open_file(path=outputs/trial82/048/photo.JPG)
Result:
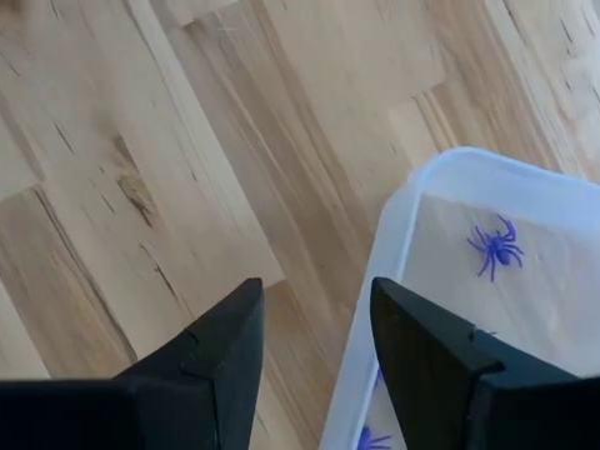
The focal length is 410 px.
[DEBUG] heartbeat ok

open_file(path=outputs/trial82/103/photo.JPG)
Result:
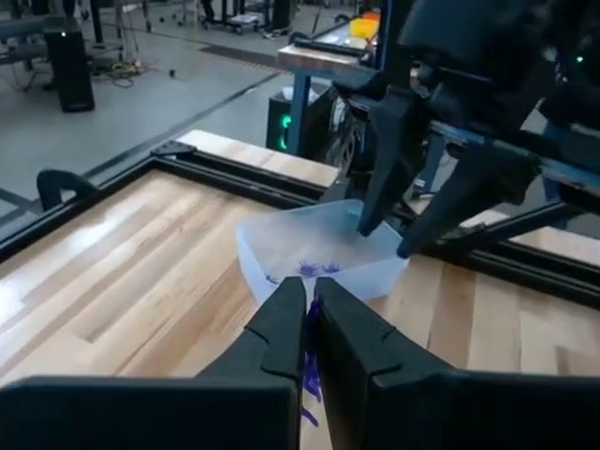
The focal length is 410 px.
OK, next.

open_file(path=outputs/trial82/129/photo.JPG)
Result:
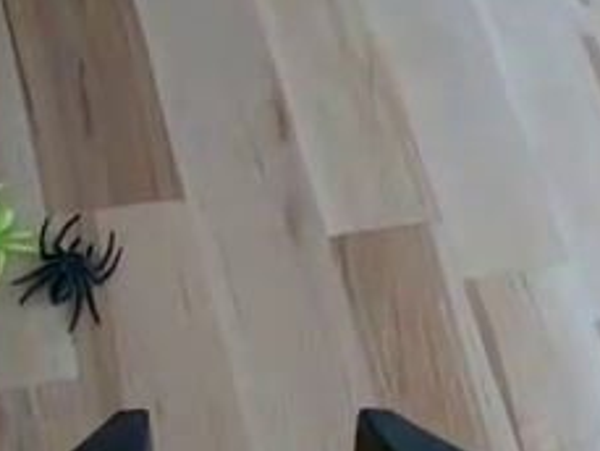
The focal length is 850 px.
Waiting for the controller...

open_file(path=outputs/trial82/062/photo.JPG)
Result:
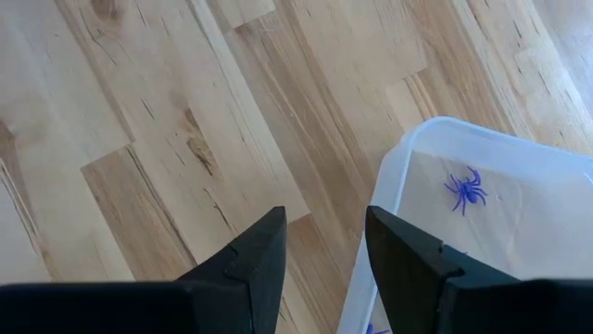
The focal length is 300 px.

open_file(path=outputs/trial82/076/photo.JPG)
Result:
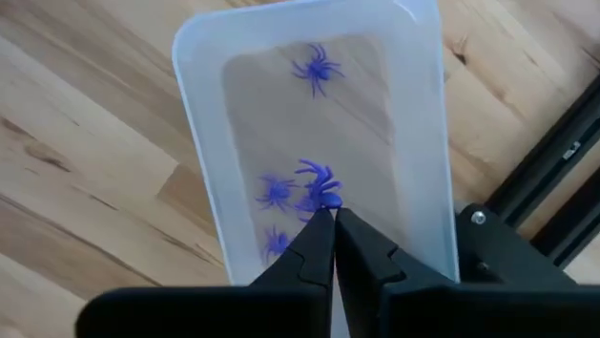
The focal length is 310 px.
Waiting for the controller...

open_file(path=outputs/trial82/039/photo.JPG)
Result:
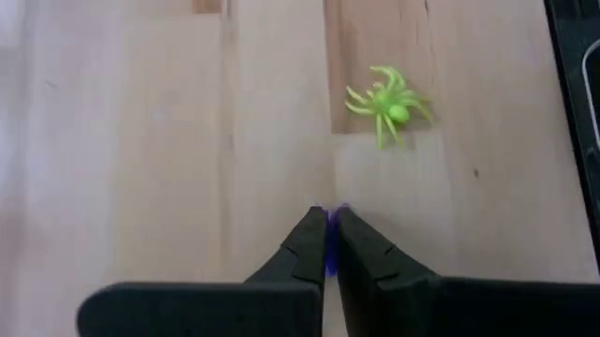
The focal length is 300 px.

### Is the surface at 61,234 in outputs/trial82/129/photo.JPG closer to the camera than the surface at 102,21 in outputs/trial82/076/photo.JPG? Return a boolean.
false

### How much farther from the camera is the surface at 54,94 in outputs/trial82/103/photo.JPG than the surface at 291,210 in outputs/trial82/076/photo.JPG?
3166 mm

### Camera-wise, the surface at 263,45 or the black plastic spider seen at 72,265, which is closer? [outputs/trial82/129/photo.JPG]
the black plastic spider seen at 72,265

